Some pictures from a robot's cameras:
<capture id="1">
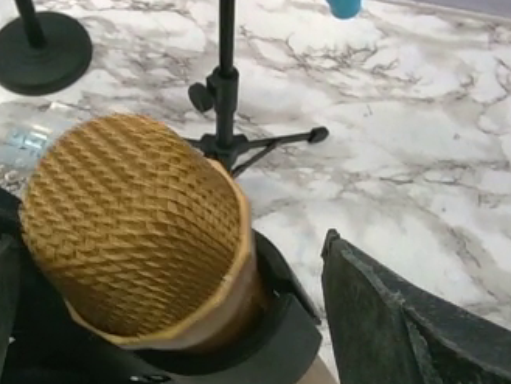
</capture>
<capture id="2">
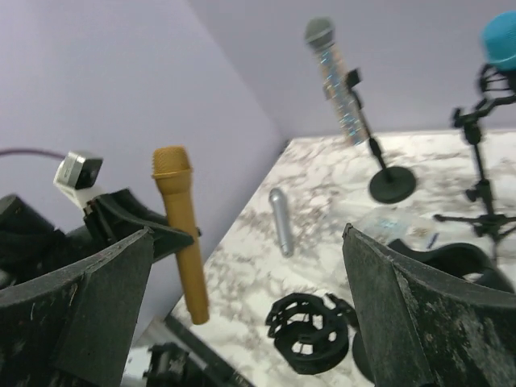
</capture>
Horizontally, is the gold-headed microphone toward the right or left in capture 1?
left
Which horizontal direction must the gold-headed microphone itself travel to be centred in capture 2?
right
